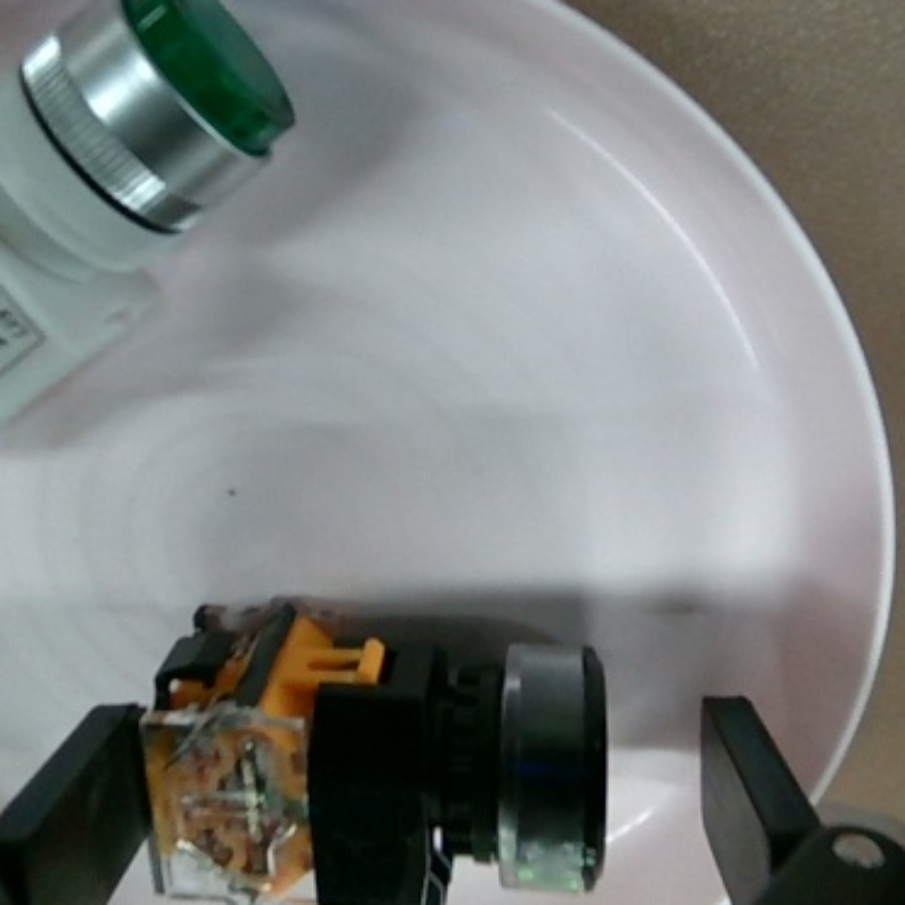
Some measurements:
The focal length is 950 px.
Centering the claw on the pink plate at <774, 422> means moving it 53mm right and 55mm up.
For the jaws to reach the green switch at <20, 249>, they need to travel 44mm left, 80mm up and 44mm back.
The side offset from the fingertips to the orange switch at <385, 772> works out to 4mm left.
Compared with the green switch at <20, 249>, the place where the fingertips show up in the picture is lower.
